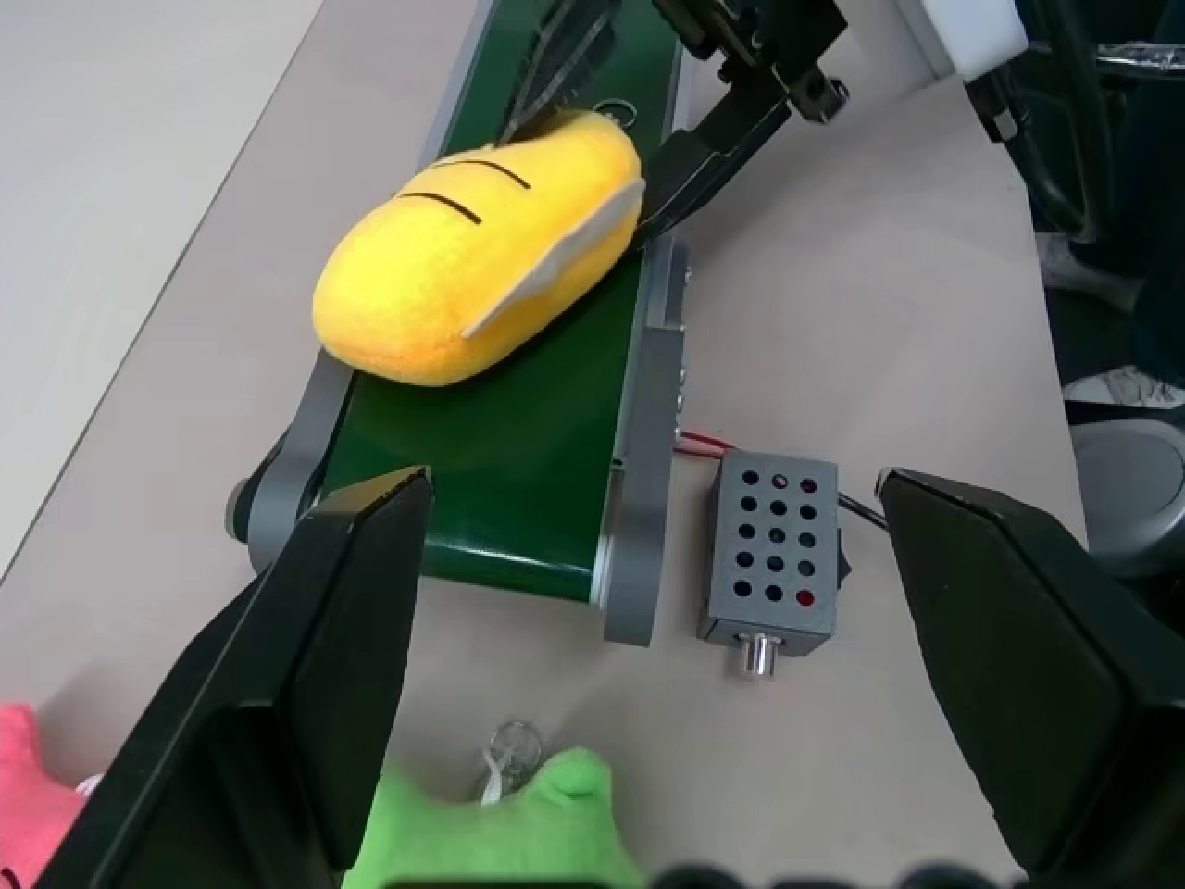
Query: What is the maximum extent of the yellow toy at pixel (500, 236)?
(a) 68 mm
(b) 107 mm
Result: b
Query: What size is the small grey box along its longest edge?
(a) 132 mm
(b) 60 mm
(c) 288 mm
Result: b
Query: Give me the width of the yellow toy at pixel (500, 236), please.
(a) 78 mm
(b) 38 mm
(c) 55 mm
Result: c
Query: Not the length, the width: how wide is the small grey box?
(a) 12 mm
(b) 21 mm
(c) 6 mm
(d) 39 mm
Result: d
